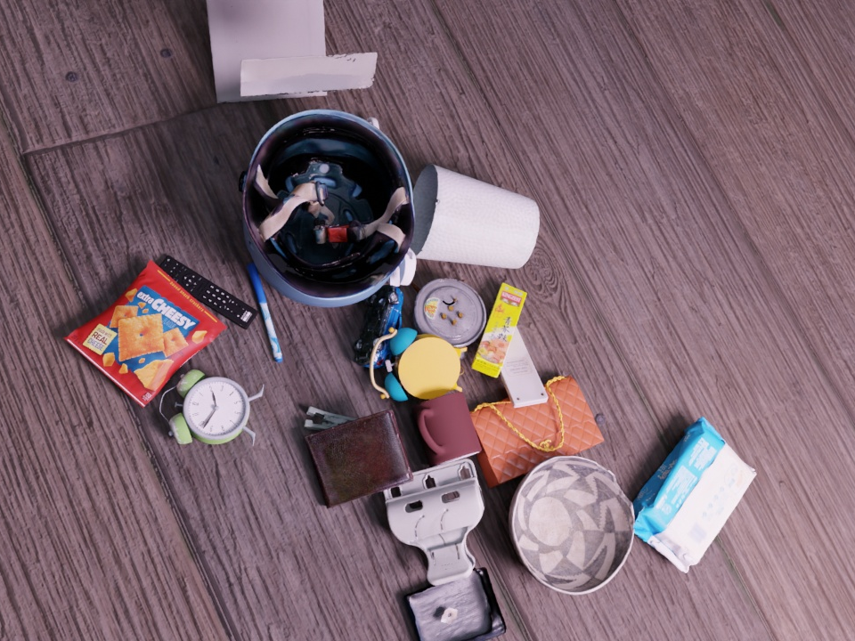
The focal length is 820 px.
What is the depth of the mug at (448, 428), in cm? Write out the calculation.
Edge pixels: (435, 397), (457, 459)
Physical size ≈ 8.7 cm
Apparent size = √((457 − 435)² + (459 − 397)²) = 66 px
Distance from the camera = focal length × physical size / apparent size = 820 × 8.7 / 66 = 108.1 cm
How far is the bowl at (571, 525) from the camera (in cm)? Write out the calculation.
Edge pixels: (571, 456), (571, 594)
Physical size ≈ 18.6 cm
Apparent size = 594 − 456 = 138 px
Distance from the camera = focal length × physical size / apparent size = 820 × 18.6 / 138 = 110.5 cm
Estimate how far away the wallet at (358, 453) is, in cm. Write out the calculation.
Edge pixels: (316, 471), (402, 443)
Physical size ≈ 11.6 cm
Apparent size = √((402 − 316)² + (471 − 443)²) = 90 px
Distance from the camera = focal length × physical size / apparent size = 820 × 11.6 / 90 = 105.7 cm
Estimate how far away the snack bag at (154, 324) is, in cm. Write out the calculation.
Edge pixels: (102, 373), (186, 290)
Physical size ≈ 15.0 cm
Apparent size = √((186 − 102)² + (373 − 290)²) = 118 px
Distance from the camera = focal length × physical size / apparent size = 820 × 15.0 / 118 = 104.2 cm
